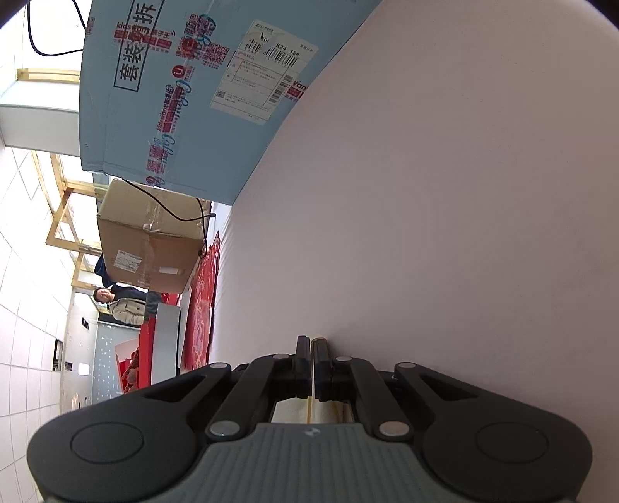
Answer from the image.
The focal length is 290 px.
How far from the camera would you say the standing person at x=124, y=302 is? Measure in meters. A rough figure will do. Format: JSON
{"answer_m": 3.10}
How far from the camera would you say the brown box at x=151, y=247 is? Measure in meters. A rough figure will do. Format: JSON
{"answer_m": 0.66}
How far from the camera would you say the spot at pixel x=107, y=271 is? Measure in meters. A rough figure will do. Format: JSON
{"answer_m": 0.78}
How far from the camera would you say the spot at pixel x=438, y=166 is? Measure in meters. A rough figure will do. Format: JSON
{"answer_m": 0.12}
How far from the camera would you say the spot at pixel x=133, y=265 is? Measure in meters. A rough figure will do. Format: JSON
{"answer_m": 0.74}
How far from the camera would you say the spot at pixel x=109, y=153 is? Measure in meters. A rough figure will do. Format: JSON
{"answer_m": 0.33}
